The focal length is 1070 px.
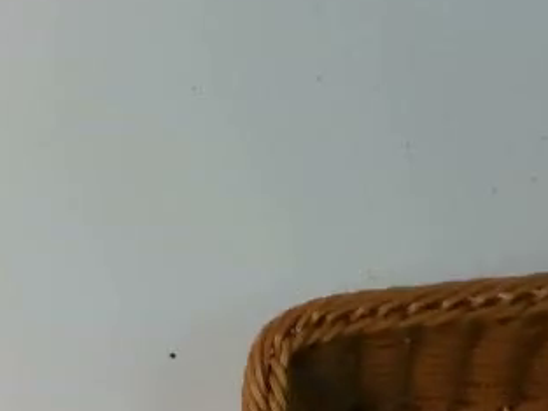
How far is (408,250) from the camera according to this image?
0.462m

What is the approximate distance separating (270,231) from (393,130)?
0.078m

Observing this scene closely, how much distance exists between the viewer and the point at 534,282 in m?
0.392

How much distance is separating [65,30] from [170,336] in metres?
0.152

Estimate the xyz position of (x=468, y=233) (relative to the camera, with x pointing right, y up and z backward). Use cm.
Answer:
(8.3, -1.2, -47.1)

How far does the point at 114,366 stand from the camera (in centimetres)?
41.3

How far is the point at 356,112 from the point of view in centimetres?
48.9

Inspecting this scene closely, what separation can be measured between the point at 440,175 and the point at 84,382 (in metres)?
0.182

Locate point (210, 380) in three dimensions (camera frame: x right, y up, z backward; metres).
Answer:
(-0.025, -0.069, -0.418)

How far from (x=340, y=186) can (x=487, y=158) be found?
0.070 meters

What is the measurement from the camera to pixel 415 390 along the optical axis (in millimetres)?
411

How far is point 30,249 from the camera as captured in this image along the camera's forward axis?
0.429 m

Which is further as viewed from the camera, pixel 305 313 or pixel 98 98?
pixel 98 98

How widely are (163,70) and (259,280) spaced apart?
0.108 metres

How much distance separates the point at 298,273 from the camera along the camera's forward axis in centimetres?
44.7

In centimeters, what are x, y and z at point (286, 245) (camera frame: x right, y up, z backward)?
(0.5, -1.7, -45.2)

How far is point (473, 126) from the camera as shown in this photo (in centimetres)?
49.7

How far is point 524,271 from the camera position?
1.531 feet

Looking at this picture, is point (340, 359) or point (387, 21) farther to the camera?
point (387, 21)

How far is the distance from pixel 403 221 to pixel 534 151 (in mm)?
74
